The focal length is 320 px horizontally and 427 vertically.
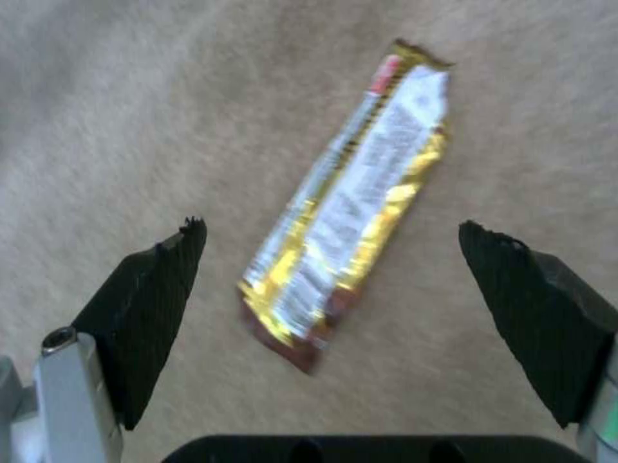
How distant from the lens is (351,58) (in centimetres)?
26.3

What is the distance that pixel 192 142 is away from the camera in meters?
0.283

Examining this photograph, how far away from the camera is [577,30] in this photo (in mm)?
226

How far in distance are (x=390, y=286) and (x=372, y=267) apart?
16 millimetres

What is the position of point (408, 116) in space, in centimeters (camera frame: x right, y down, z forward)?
(6.9, -6.2, 22.1)

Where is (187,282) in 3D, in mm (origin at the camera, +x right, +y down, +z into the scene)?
(-42, 13, 108)

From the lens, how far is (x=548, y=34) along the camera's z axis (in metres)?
0.230

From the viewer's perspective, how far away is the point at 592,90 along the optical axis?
21.5cm

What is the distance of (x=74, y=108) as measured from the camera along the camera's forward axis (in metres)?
0.327

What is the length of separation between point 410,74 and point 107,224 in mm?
277

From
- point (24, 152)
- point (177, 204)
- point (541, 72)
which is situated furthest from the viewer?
point (24, 152)

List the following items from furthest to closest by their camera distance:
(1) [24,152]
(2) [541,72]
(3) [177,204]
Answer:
(1) [24,152]
(3) [177,204]
(2) [541,72]

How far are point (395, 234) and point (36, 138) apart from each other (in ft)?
1.234

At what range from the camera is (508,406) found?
0.186m

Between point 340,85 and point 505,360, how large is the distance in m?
0.192

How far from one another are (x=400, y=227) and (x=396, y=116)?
0.060 metres

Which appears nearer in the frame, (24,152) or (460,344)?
(460,344)

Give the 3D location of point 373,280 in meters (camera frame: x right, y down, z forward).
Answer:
(0.044, 0.025, 0.219)

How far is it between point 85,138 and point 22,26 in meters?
0.185

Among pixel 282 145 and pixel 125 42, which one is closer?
pixel 282 145

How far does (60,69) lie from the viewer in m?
0.347

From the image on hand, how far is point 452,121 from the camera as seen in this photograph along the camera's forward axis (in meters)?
0.232
